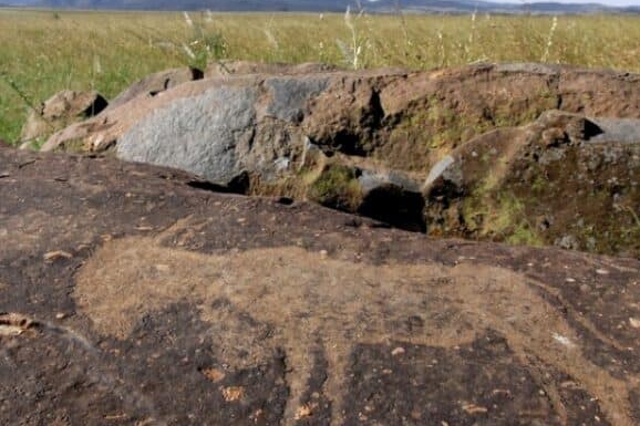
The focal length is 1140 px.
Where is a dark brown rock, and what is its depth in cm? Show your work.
Position in the image: (59, 115)
Endpoints: (18, 137), (99, 94)
Apparent size = √((99 − 18)² + (137 − 94)²) = 92 px
Actual size ≈ 23.3 cm
Depth = focal length × actual size ÷ apparent size = 1140 × 23.3 ÷ 92 = 288.7 cm
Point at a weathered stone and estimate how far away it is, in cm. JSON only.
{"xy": [570, 186], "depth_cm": 187.6}
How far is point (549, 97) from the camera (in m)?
2.083
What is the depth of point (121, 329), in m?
1.386
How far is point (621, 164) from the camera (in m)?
1.856
